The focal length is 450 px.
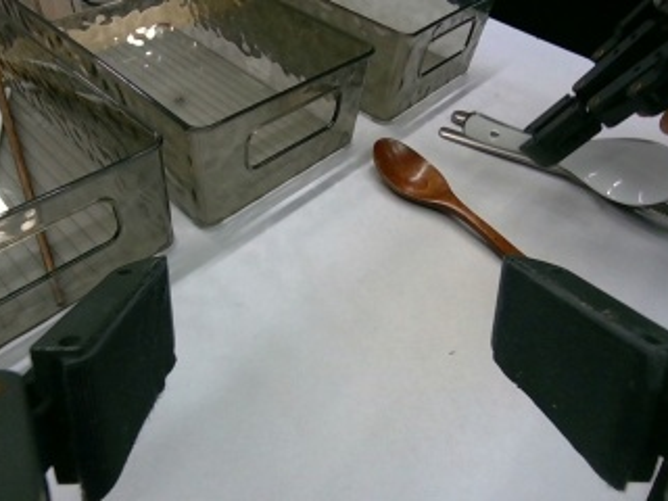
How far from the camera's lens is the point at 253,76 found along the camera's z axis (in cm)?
40.5

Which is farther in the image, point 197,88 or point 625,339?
point 197,88

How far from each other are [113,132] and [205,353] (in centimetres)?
13.8

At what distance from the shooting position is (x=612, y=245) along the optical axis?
1.086 feet

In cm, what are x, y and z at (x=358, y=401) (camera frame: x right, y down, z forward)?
(1.2, 7.6, 22.7)

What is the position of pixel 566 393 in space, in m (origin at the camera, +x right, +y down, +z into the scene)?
(0.039, 0.024, 0.080)

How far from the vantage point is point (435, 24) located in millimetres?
348

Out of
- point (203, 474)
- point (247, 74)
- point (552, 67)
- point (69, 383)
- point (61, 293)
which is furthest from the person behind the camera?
point (552, 67)

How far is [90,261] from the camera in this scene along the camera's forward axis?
222mm

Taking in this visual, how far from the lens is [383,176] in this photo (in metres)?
0.327

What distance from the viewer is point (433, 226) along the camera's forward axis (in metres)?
0.316

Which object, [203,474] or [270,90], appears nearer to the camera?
[203,474]

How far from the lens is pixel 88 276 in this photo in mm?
228

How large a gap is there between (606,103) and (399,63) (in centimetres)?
14.4

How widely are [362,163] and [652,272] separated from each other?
210mm

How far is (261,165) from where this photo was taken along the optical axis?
0.931 feet

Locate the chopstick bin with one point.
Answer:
(13, 197)

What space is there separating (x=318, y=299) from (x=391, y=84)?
0.638 ft
